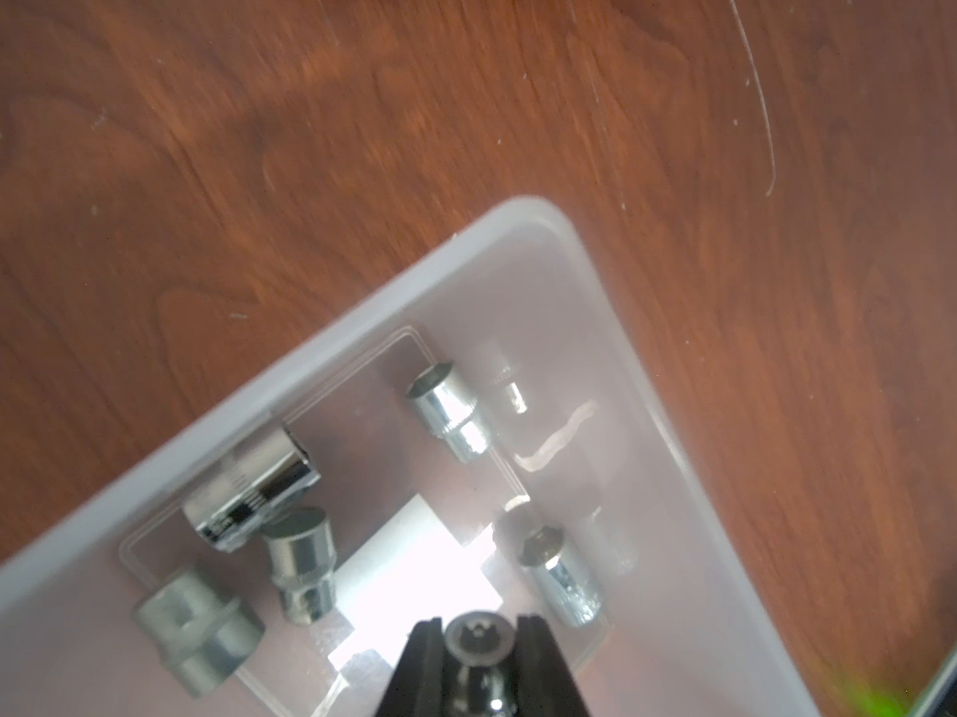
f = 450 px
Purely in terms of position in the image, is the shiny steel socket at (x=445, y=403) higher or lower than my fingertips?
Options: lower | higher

higher

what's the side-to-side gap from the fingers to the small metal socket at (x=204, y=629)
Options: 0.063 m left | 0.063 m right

0.063 m left

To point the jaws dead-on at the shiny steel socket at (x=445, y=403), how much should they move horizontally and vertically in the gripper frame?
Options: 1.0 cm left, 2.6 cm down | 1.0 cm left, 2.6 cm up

1.0 cm left, 2.6 cm up

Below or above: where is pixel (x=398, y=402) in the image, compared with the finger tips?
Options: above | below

above

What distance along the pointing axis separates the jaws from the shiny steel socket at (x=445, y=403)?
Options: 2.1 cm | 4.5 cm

4.5 cm

